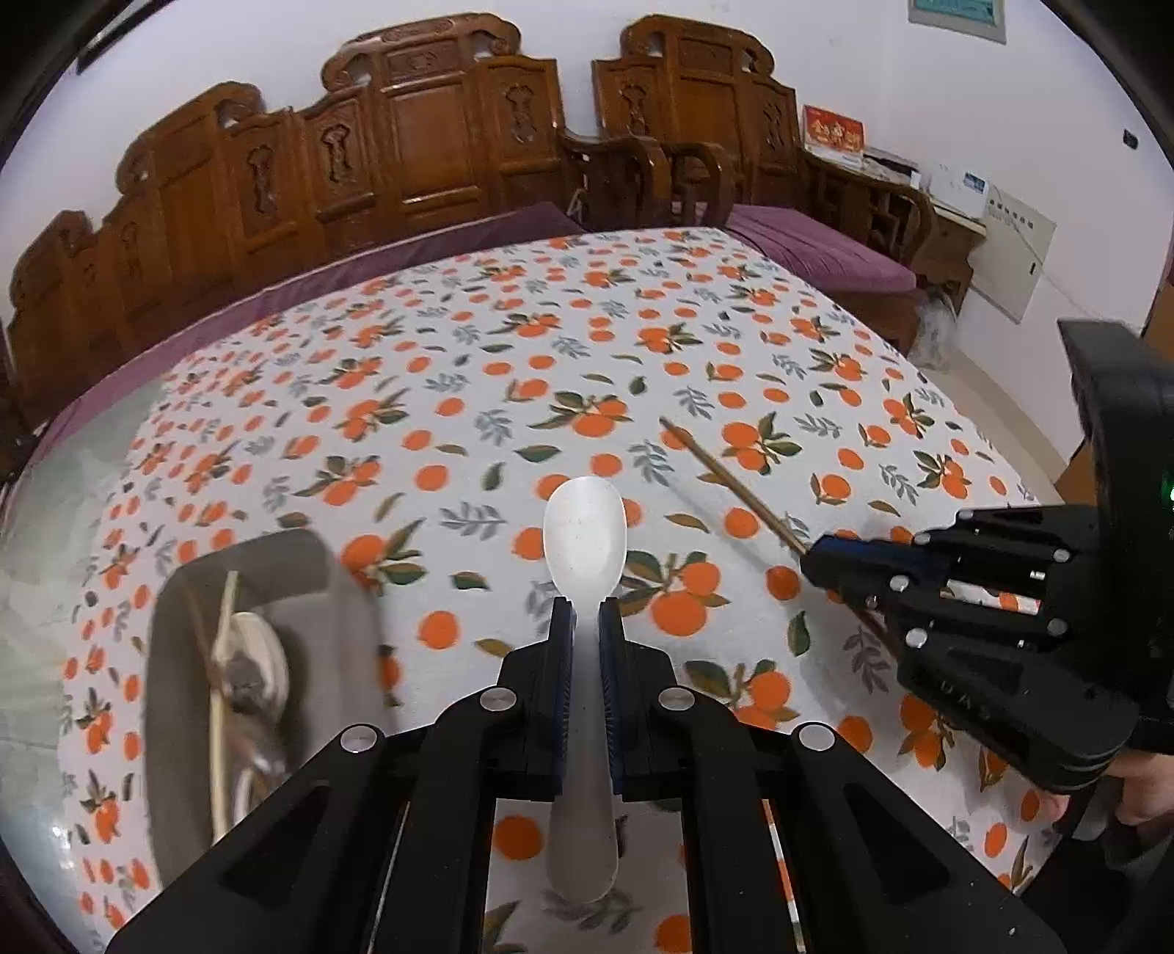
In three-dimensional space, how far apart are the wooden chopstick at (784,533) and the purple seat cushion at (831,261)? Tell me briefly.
The distance is about 33.6 inches.
